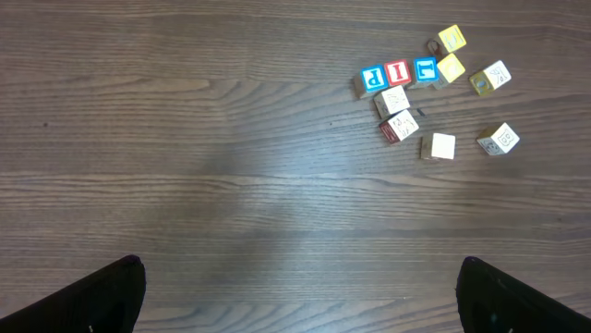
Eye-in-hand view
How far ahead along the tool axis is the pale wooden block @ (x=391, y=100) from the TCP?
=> 305mm.
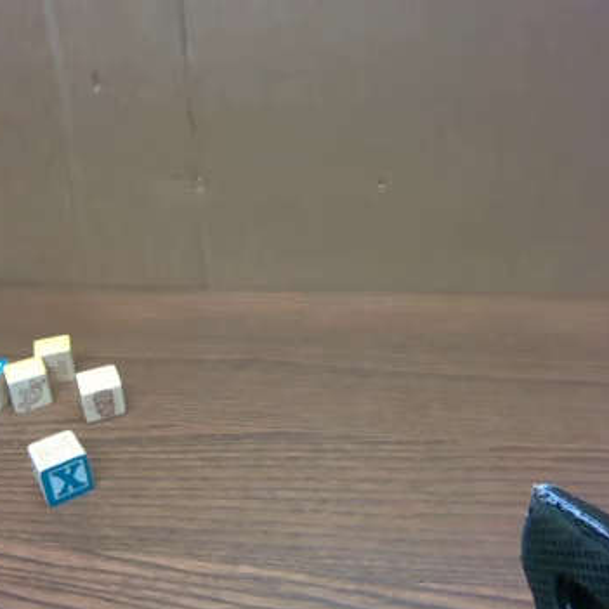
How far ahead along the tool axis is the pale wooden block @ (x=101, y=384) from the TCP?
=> 295mm.
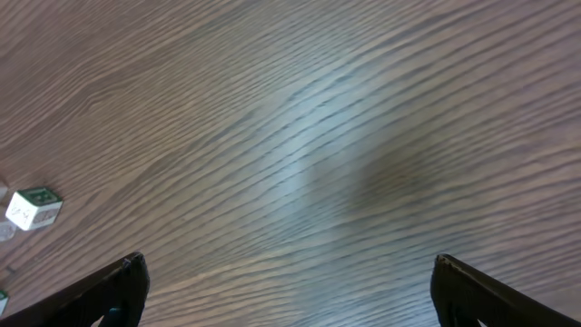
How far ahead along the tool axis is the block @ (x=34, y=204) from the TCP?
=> 173mm.
